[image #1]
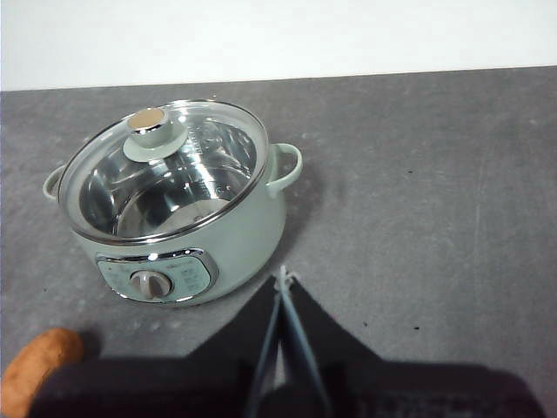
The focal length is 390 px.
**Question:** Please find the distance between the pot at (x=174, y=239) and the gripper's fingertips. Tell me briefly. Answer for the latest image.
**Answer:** Looks like 253 mm.

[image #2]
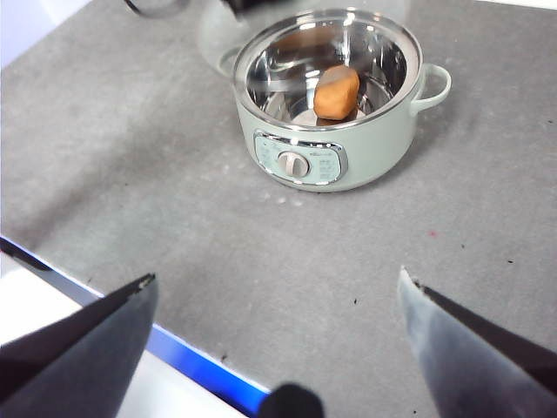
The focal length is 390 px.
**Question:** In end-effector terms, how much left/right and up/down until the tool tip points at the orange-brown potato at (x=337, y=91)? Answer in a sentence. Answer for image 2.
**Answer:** Adjust 69 mm right and 28 mm up.

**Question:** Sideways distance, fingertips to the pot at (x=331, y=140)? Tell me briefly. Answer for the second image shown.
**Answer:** 52 mm right or so.

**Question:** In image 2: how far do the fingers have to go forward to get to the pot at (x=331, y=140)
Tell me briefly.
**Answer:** Estimated 320 mm.

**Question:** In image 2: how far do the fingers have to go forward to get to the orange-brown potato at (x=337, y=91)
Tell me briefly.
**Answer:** Estimated 419 mm.

